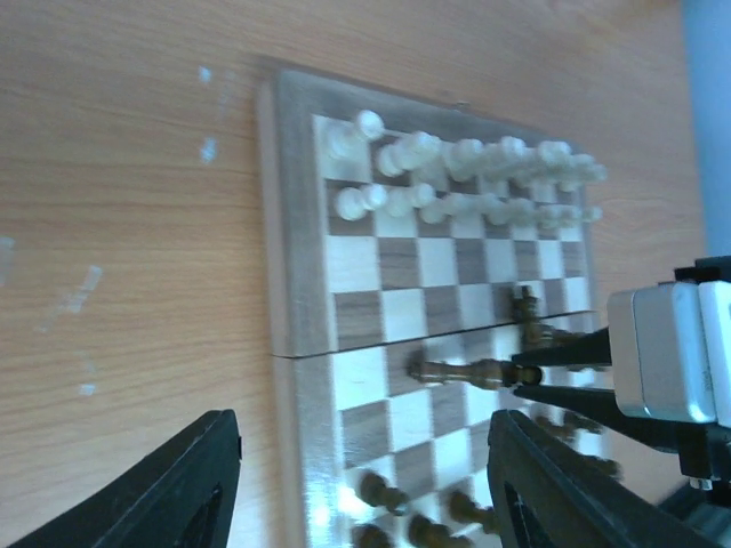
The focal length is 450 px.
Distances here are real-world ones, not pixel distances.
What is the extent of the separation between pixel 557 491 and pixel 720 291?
0.110 m

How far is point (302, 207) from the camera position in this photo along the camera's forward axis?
0.721ft

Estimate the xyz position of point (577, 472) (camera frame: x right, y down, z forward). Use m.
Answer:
(0.031, 0.028, 0.064)

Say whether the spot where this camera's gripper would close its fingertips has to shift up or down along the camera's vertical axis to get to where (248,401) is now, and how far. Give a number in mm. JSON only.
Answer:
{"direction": "down", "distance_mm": 28}

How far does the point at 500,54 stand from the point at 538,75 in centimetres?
5.4

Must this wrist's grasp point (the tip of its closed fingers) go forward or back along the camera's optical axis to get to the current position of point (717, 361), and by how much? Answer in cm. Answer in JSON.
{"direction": "forward", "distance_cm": 3.0}

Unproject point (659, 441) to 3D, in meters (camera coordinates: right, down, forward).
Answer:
(0.124, 0.068, 0.183)

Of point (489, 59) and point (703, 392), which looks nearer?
point (703, 392)

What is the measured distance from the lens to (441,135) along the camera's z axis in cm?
28.4

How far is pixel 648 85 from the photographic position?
1.791 ft

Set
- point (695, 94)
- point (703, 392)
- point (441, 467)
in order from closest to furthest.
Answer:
point (703, 392) < point (441, 467) < point (695, 94)

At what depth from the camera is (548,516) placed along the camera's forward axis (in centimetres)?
6.6

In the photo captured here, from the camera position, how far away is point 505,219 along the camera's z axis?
30.4 cm

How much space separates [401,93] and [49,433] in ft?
0.886

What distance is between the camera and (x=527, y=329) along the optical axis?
1.001 ft

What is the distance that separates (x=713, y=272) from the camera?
0.180 meters

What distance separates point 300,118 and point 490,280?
16.1cm

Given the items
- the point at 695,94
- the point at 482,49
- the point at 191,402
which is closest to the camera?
the point at 191,402

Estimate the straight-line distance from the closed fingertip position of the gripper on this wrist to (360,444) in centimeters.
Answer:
14.3

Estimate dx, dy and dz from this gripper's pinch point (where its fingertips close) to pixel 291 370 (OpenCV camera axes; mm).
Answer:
(-34, 10, 117)

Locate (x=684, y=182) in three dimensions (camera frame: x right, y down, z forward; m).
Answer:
(0.434, -0.126, 0.592)

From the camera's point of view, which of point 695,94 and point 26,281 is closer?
point 26,281

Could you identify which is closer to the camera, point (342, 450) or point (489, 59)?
point (342, 450)

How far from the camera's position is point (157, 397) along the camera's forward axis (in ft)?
0.648

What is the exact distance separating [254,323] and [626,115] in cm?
49.4

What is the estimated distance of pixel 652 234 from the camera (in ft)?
1.699

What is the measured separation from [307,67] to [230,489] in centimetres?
23.6
